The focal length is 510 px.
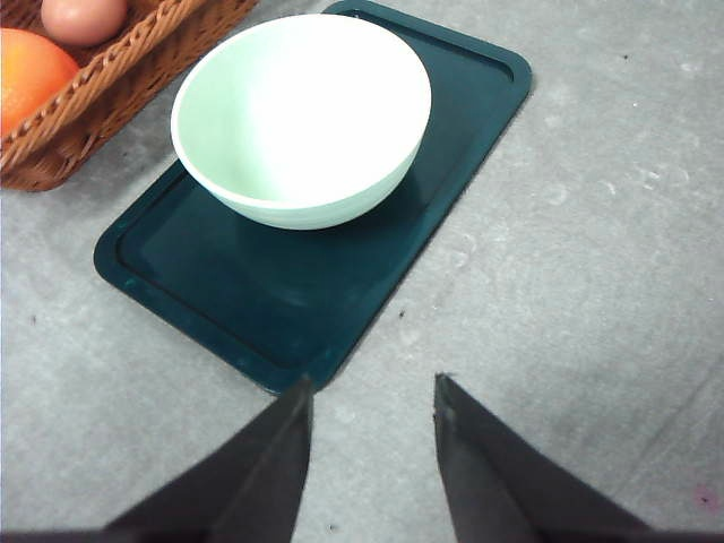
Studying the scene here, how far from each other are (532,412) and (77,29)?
38.9 cm

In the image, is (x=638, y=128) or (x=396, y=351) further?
(x=638, y=128)

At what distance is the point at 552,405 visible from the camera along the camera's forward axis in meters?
0.246

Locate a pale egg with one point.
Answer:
(83, 17)

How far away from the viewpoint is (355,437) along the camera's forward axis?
0.808 ft

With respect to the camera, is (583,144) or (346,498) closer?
(346,498)

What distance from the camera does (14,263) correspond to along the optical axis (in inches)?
12.06

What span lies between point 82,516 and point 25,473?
39 millimetres

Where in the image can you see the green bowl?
(300,119)

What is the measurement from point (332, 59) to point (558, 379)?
217 mm

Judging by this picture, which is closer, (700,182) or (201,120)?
(201,120)

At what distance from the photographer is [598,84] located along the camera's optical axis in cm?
33.6

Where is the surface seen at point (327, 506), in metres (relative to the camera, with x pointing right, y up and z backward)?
(-0.020, -0.107, -0.234)

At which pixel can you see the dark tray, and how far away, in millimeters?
(284, 294), 280 millimeters

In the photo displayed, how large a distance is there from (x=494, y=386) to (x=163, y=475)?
16.5 cm

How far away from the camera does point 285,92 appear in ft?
1.013

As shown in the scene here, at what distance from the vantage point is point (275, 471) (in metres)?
0.089

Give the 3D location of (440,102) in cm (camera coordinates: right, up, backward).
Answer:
(4.5, 11.0, -33.5)

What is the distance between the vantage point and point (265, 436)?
0.305ft

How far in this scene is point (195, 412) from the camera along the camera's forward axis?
0.844 ft
